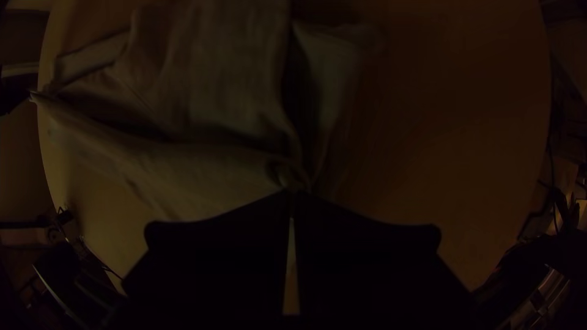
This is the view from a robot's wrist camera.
How far is the point at (375, 19) from me, looking through this camera, in cm? Roughly is fine.
=> 14
the depth at the point at (390, 27), in cm? Roughly is fine.
=> 14
Say how far the point at (449, 110) is from the point at (413, 9). I need it in cm. Roughly is fine.
=> 9
Which of these two is further from the camera: the point at (386, 151), the point at (263, 125)?
=> point at (386, 151)
How much distance lies between the point at (390, 27) and the point at (448, 151), point to point, in cm? Roughly is fine.
=> 12
